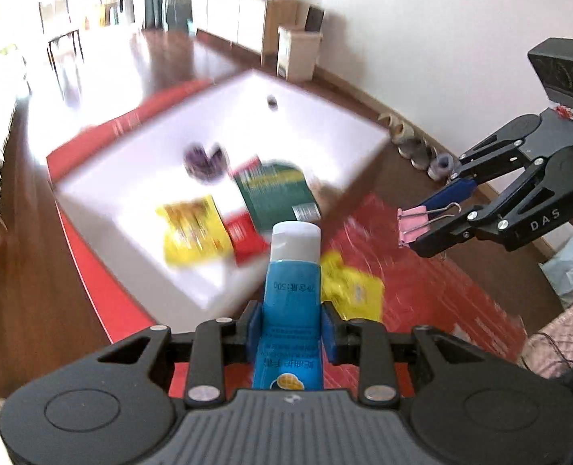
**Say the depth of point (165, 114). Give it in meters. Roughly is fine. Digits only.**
0.3

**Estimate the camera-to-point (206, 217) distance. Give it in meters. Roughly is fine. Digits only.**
0.4

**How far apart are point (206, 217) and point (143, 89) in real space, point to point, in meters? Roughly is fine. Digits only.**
2.1

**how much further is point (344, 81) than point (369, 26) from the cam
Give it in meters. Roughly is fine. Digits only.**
0.4

